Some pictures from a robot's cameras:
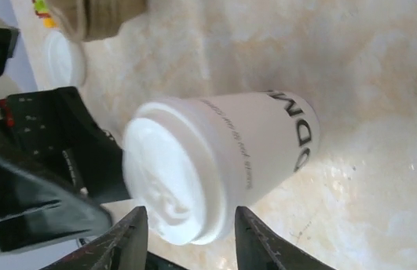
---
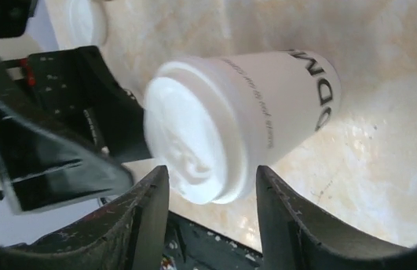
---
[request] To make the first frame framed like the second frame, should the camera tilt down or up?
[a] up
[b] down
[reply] [b]
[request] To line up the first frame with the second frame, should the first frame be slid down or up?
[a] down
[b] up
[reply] [b]
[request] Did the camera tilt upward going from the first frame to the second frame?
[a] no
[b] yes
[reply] [a]
